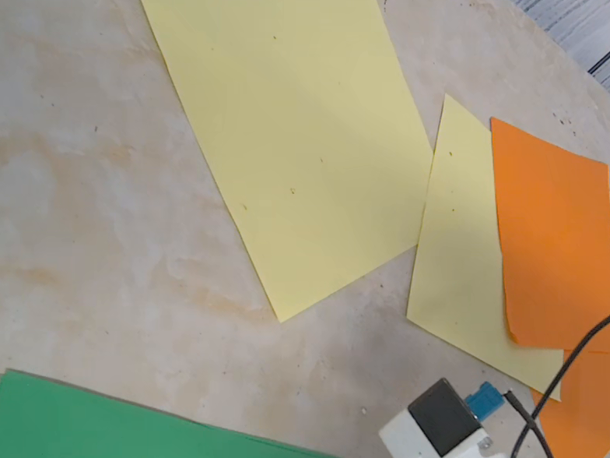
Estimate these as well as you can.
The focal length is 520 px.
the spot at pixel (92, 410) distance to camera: 0.239 m
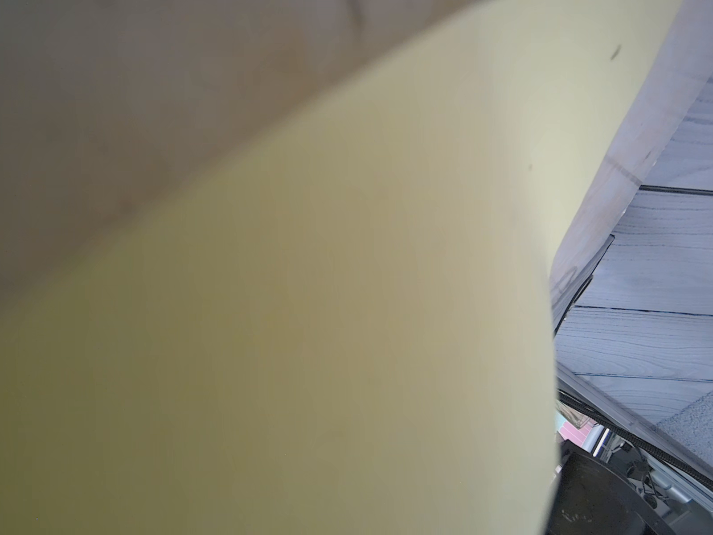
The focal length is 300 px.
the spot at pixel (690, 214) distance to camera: 0.318 m
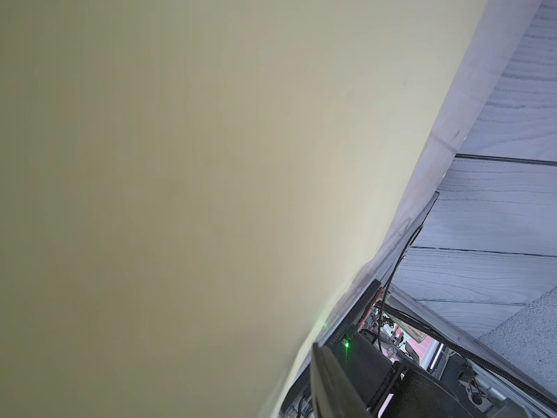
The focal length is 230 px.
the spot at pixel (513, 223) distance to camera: 0.376 m
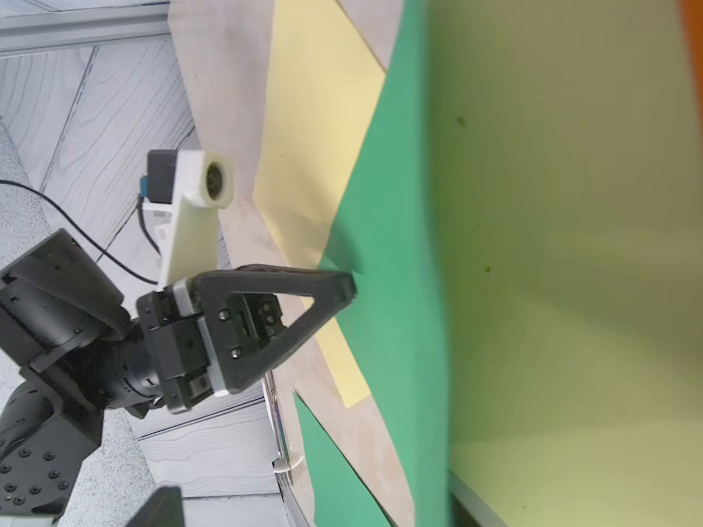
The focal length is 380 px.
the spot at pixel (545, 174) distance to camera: 0.107 m
